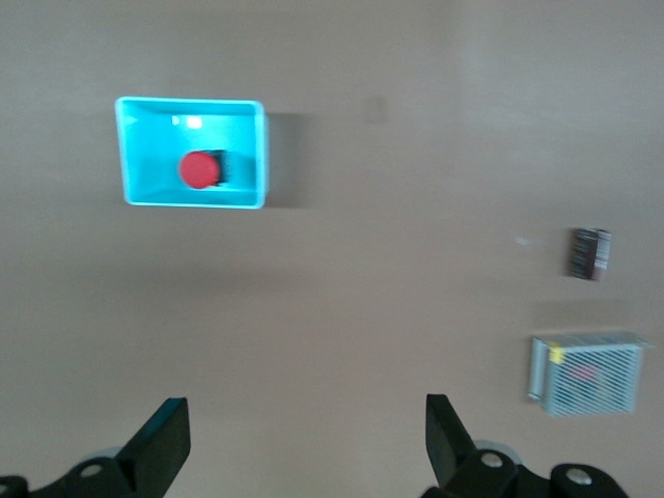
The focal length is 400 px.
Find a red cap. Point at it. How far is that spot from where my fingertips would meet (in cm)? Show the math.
Where the fingertips would meet: at (310, 405), depth ~ 16.4 cm
Red cap: at (199, 168), depth ~ 41.1 cm
Ahead = object depth - fingertip depth = 41.1 - 16.4 = 24.7 cm
Right of the fingertips ~ -12.8 cm
Down from the fingertips ~ -14.9 cm
Straight-line distance = sqrt(ahead**2 + right**2 + down**2) = sqrt(24.7**2 + (-12.8)**2 + (-14.9)**2) = 31.6 cm
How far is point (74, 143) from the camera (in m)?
0.478
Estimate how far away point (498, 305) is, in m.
0.529
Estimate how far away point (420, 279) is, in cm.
52.0
